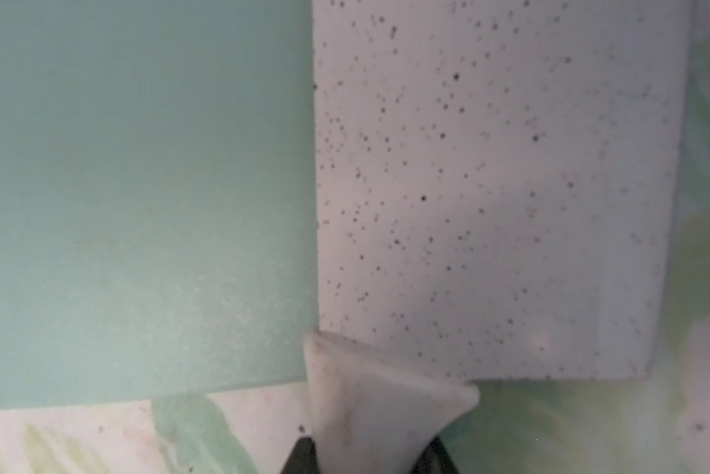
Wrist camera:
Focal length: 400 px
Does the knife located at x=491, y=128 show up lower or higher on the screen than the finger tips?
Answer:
higher
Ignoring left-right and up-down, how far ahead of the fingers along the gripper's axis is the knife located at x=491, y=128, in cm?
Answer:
1.7 cm
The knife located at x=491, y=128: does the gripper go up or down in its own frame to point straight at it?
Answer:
up
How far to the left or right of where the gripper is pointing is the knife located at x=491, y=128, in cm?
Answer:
right: 2.6 cm
